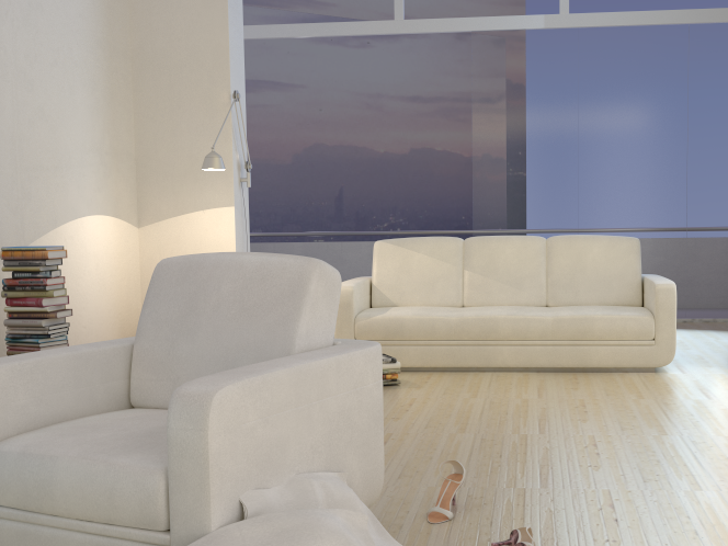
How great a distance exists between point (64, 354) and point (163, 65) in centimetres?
444

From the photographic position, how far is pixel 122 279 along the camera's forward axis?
22.3ft

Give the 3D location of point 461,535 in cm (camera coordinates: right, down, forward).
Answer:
(29, 79, 289)

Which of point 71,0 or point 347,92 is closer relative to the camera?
point 71,0

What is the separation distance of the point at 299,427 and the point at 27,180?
3593mm

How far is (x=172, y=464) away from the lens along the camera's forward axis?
2.30m

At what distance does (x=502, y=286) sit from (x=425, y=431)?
241cm

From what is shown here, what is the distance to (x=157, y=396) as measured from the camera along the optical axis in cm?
303

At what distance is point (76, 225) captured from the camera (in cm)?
614

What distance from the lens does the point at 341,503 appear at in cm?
259

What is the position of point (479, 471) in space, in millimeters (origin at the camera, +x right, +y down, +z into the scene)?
(439, 756, 3643)

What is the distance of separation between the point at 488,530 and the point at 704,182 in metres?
6.74

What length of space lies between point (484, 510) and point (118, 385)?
1.24 m

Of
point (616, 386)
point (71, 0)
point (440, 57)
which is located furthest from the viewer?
point (440, 57)

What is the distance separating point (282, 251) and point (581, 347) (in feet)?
17.3

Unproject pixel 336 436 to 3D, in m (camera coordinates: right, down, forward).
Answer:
(-0.08, 0.46, 2.72)

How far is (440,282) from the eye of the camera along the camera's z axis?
671 cm

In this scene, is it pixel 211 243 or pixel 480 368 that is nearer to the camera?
pixel 480 368

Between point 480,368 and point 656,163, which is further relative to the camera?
point 656,163

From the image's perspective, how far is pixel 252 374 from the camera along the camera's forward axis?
2.41 metres

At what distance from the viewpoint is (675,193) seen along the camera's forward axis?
8.91m

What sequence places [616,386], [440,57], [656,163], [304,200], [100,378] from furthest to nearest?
[440,57] → [304,200] → [656,163] → [616,386] → [100,378]

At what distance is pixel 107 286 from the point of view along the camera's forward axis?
657 cm
